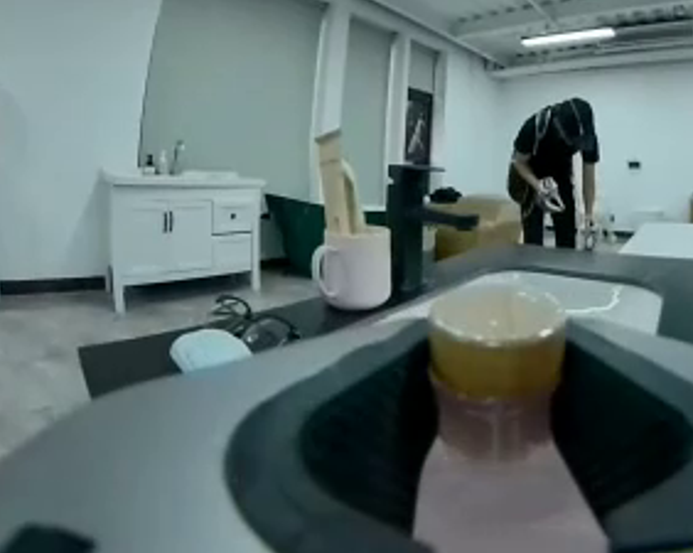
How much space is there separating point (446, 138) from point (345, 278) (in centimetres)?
438.1

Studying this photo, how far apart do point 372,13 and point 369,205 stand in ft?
6.843

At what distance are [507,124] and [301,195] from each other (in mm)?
2753

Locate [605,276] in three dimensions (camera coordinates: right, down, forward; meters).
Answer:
(0.428, 0.027, 0.543)

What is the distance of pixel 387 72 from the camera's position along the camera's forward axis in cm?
374.0

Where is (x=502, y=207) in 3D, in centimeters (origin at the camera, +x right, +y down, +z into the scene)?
(135.7, -56.4, 307.8)

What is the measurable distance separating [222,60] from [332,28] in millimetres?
1091

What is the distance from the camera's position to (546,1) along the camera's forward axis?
2681 mm

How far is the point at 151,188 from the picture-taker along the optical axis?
88.81 inches

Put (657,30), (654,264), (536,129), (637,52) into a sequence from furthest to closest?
(637,52) > (657,30) > (536,129) > (654,264)

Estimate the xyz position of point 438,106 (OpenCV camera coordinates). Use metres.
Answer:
(1.067, -2.082, 4.209)

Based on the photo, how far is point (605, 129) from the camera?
11.562 ft

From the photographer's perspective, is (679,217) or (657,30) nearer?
(657,30)

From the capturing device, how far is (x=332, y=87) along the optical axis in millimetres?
3258

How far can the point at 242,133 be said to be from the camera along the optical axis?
3063 millimetres

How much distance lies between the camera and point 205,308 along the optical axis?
8.105ft

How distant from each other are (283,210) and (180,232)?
77.4 centimetres

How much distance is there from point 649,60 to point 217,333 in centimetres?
491.5

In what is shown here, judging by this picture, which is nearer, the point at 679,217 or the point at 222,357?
the point at 222,357

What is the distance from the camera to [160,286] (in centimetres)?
275.6

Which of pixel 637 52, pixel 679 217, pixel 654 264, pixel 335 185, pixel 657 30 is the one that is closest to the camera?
pixel 335 185

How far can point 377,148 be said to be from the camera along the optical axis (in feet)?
12.976

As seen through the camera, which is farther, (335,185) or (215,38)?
(215,38)
